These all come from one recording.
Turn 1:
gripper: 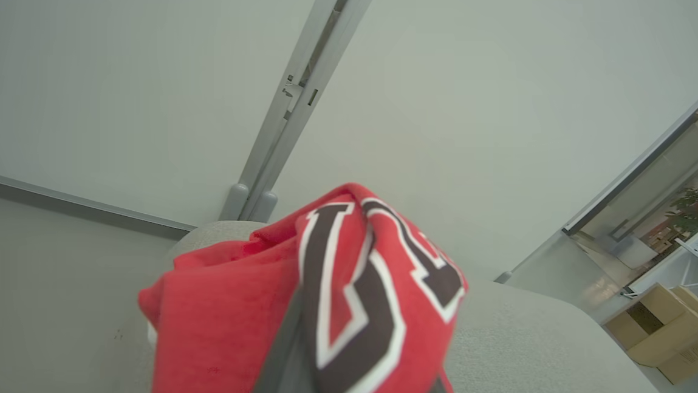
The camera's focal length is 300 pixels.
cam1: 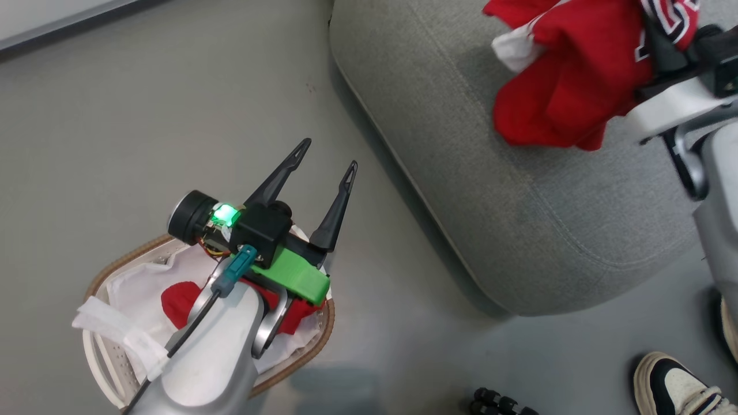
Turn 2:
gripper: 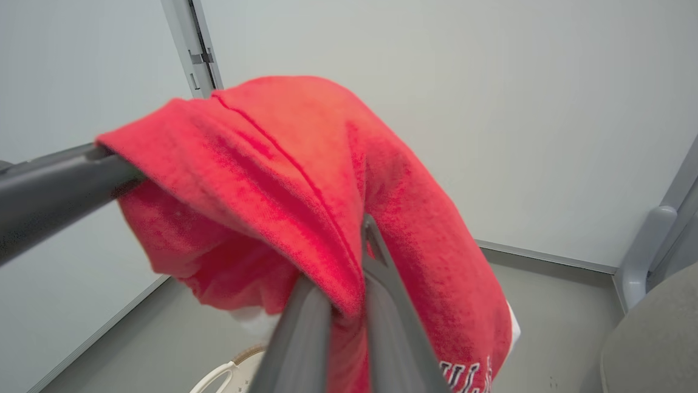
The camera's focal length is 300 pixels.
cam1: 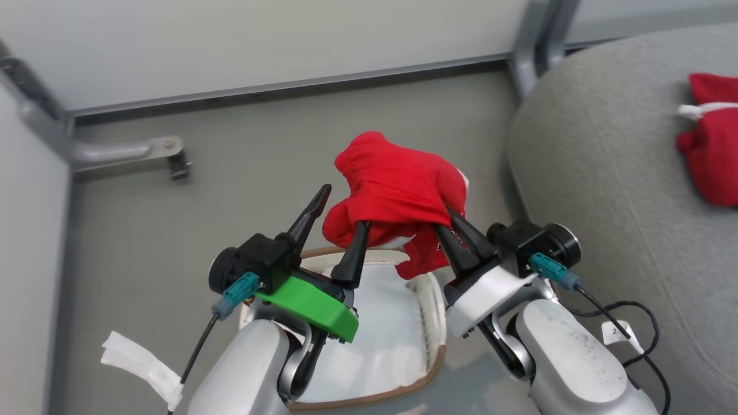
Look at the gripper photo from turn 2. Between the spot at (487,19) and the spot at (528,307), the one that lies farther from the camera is the spot at (528,307).
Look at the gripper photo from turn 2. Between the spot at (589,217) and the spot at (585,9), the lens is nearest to the spot at (585,9).
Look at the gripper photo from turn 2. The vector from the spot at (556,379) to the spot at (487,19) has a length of 24.3 inches.
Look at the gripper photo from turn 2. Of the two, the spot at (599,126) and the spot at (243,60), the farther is the spot at (243,60).
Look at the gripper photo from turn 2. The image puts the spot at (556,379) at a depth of 20.3 inches.
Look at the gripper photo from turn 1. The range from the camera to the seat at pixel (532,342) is 21.7 inches.
